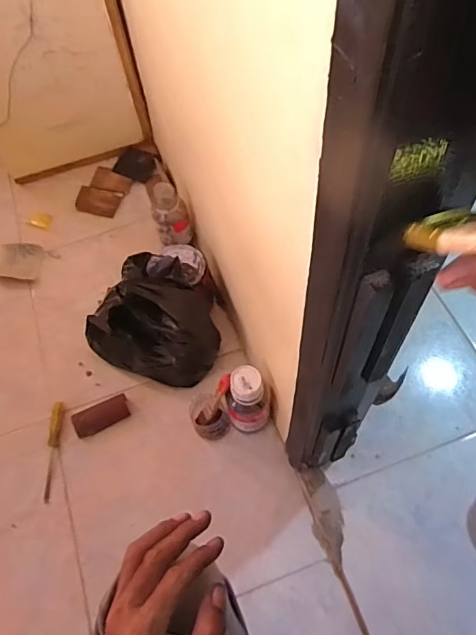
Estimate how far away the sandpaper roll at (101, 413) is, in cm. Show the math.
Edges: (73, 428), (128, 404)
True size ≈ 11.2 cm
Size in the image = √((128 - 73)² + (428 - 404)²) = 60 px
Focal length ≈ 490 px
Depth = focal length · true size / size in the image = 490 · 11.2 / 60 = 91.5 cm
